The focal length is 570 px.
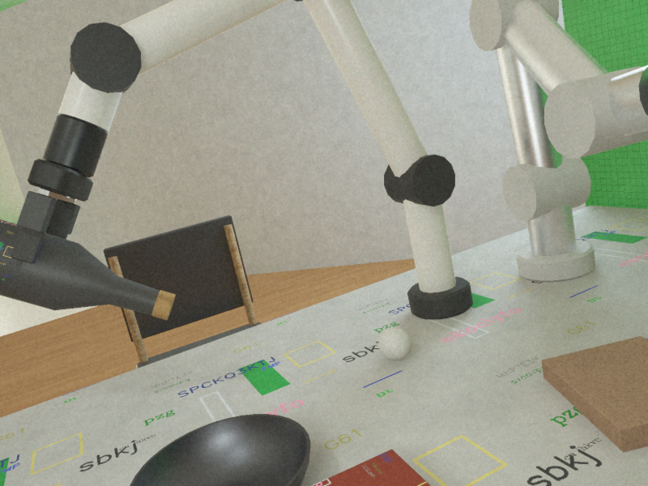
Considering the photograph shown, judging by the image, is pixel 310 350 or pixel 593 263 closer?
pixel 310 350

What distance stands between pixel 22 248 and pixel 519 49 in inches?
25.42

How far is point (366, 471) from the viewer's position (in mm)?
423

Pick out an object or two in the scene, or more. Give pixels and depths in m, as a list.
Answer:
- ball [394, 343]: 0.693 m
- box [607, 388]: 0.515 m
- bottle [71, 279]: 0.591 m

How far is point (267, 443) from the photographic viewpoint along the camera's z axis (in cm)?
54.5

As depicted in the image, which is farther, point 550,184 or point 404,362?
point 550,184

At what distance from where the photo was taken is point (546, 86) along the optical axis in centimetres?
70.4

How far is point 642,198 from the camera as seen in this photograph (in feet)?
3.668

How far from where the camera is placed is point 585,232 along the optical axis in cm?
105.8

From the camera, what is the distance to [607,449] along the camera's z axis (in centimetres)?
46.9

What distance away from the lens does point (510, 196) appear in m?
0.880

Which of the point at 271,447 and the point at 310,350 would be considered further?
the point at 310,350

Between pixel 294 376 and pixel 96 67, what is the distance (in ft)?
1.396

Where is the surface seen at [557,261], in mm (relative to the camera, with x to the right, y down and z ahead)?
(342, 27, 838)

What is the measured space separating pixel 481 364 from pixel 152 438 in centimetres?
38.4

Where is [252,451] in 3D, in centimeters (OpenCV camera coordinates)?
(-6.8, 19.9, 54.8)

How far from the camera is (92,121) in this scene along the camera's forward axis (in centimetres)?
60.6

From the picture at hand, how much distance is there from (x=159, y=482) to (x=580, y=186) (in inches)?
26.72
